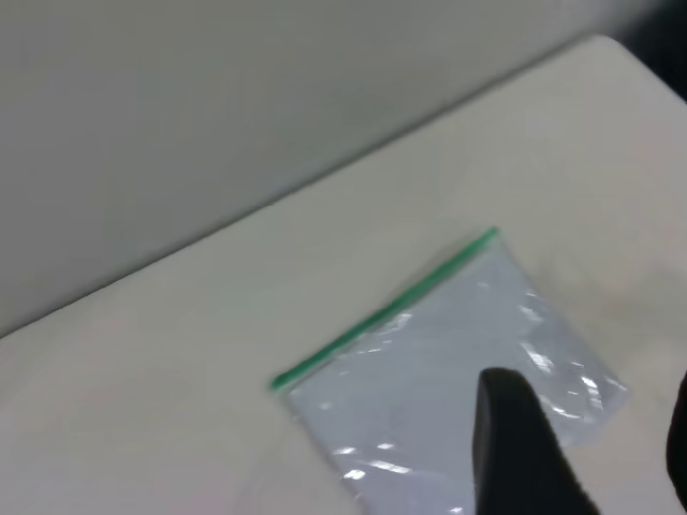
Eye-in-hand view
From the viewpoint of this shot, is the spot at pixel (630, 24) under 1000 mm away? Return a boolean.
true
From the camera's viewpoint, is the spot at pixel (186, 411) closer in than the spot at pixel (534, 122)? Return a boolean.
true
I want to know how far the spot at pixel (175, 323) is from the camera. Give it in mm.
561 mm
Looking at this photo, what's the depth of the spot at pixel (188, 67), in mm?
434 mm
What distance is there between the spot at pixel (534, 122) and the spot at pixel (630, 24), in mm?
224 mm
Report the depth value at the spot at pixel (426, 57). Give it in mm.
592 mm
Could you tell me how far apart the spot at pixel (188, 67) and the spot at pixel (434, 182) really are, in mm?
287 mm
